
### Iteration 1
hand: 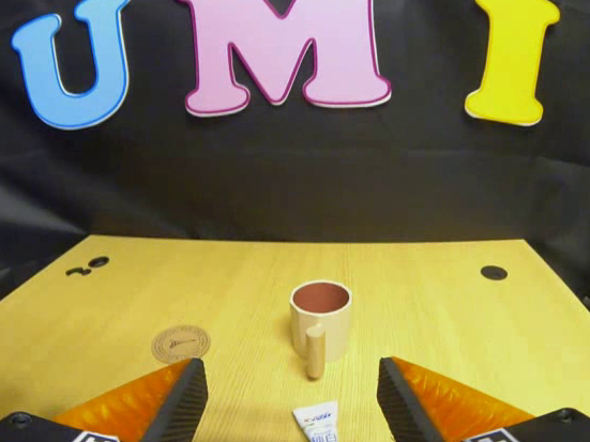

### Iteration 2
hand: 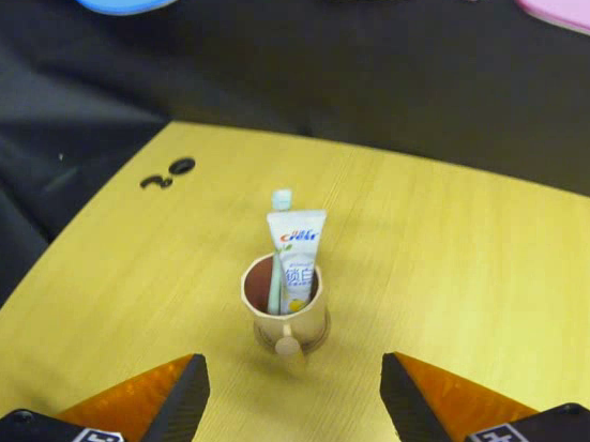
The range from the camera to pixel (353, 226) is 49.0 cm.
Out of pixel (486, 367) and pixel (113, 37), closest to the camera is pixel (486, 367).
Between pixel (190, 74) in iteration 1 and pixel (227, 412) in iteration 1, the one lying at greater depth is pixel (190, 74) in iteration 1.
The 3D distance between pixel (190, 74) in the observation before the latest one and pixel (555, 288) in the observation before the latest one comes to 79.0 cm.
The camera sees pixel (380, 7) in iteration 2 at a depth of 30.1 cm.
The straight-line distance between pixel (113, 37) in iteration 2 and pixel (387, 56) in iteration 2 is 44.6 cm.
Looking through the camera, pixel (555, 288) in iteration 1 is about 48.9 cm away.
